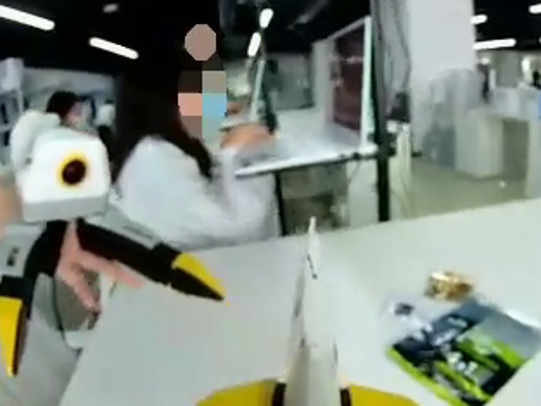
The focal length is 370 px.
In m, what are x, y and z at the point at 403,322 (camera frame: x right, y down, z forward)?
(0.143, 0.131, 0.366)

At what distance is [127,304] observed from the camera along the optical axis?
1.550 feet

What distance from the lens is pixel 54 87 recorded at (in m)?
4.797

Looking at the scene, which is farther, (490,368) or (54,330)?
(54,330)

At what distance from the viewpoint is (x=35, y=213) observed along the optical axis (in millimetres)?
235

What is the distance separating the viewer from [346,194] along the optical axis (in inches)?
80.44

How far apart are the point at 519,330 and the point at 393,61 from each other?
4946 millimetres

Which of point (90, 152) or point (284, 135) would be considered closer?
point (90, 152)

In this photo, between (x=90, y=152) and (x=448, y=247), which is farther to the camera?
(x=448, y=247)

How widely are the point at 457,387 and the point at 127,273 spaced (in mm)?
299

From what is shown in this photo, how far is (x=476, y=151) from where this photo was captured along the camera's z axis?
129.67 inches

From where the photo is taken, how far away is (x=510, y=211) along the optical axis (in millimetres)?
633

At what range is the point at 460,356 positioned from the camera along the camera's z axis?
291mm

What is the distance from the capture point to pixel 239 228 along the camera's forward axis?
788mm

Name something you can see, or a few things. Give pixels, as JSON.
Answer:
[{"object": "tube", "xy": [305, 380]}]

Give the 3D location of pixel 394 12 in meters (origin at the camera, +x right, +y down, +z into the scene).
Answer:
(1.593, -2.592, 4.257)

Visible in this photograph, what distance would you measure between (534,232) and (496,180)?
337.3 cm

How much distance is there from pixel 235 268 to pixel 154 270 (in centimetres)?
28.1
